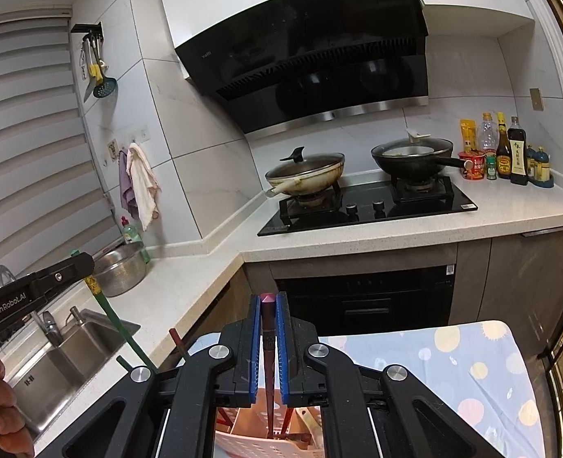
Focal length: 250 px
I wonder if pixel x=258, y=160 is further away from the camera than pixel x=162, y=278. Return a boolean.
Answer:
True
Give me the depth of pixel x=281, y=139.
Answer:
About 121.0cm
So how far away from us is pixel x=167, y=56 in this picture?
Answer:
About 74.0cm
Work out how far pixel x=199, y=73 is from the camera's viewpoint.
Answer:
About 81.7cm
